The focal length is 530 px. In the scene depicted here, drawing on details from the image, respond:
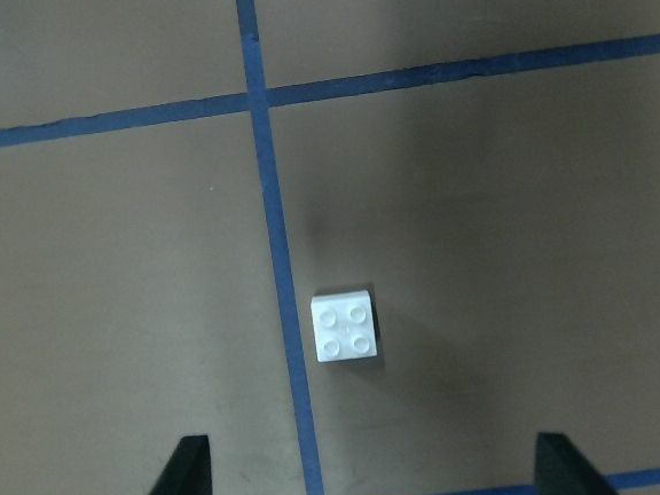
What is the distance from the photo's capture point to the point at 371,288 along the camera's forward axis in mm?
304

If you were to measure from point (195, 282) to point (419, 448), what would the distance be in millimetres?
163

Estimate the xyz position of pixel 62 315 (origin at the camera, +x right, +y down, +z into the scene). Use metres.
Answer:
(-0.157, 0.040, 0.312)

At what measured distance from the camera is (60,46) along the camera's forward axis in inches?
11.67

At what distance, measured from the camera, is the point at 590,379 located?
303mm

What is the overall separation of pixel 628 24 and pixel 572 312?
15.9cm

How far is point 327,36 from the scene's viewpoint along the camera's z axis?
0.956 ft

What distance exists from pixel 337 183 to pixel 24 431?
239mm

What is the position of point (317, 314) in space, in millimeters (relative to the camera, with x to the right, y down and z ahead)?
(-6, 36, 287)

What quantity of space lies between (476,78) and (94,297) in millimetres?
249

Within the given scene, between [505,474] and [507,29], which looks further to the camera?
[505,474]

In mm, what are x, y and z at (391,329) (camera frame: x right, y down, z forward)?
(35, 47, 305)

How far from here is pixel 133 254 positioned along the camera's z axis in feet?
1.008

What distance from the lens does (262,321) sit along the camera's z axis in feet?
1.010

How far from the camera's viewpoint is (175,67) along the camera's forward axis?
29.6cm

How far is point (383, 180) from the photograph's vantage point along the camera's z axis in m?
0.298

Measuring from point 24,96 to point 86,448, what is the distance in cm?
20.8

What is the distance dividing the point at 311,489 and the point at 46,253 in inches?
8.18

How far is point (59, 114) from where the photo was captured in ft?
0.984
